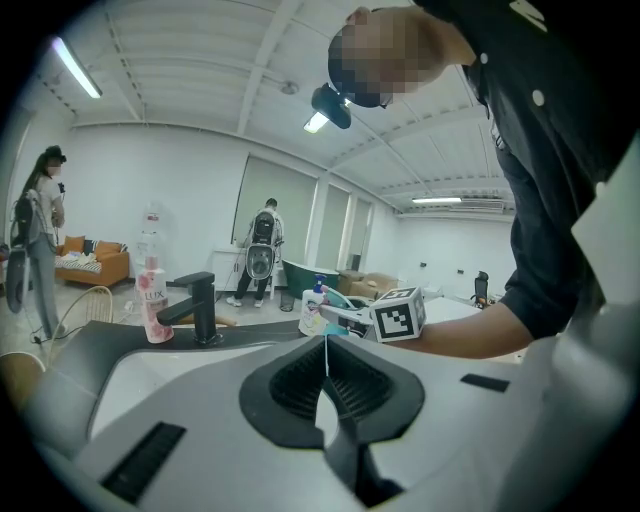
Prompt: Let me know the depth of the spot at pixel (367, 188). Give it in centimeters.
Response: About 351cm

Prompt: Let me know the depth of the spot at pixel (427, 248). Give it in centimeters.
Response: About 392cm

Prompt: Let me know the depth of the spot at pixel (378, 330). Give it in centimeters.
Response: About 19cm

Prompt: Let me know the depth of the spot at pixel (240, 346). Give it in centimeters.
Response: About 35cm

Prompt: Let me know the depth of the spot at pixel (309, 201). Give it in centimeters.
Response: About 318cm

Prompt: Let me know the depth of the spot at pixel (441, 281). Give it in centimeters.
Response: About 349cm

